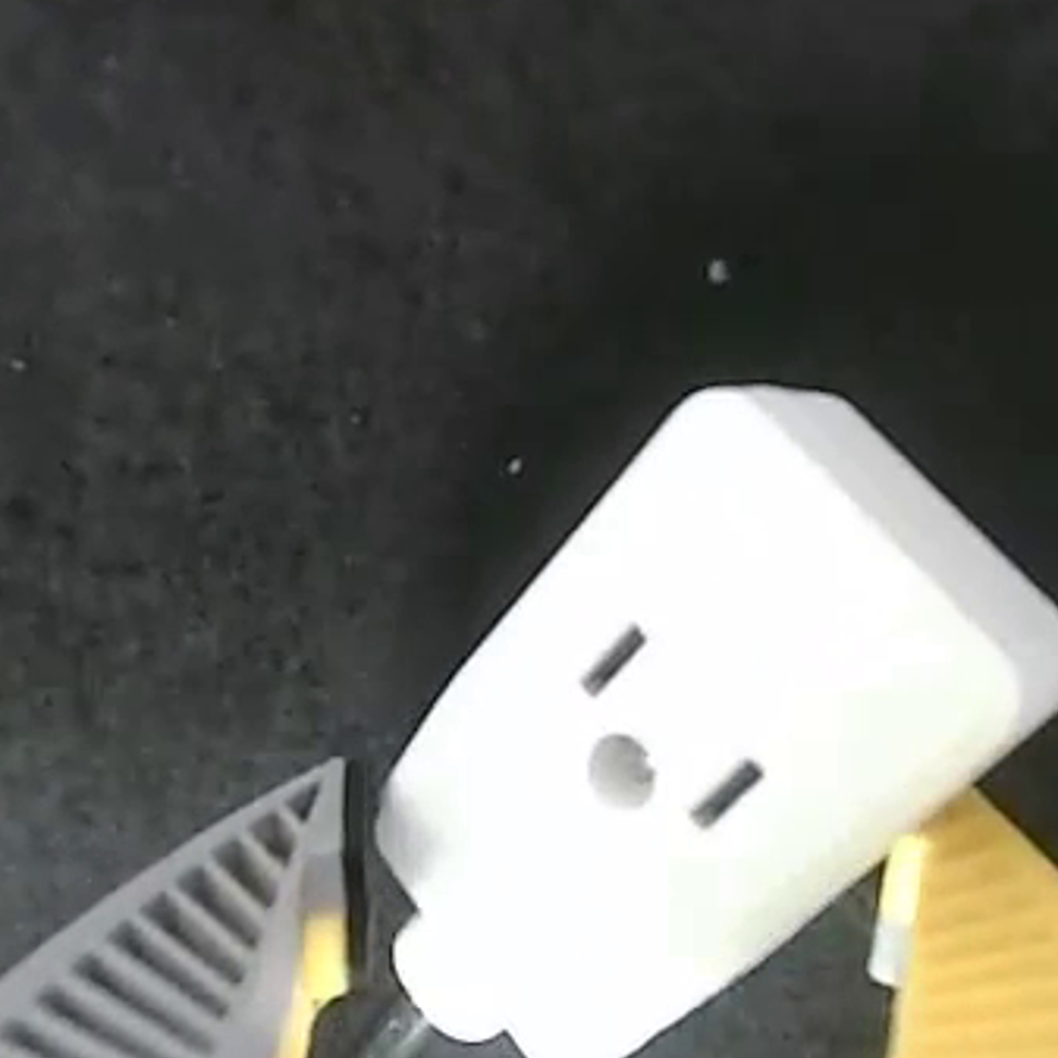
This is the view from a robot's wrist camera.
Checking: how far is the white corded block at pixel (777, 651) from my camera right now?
Around 10 centimeters.
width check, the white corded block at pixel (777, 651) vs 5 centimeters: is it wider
No
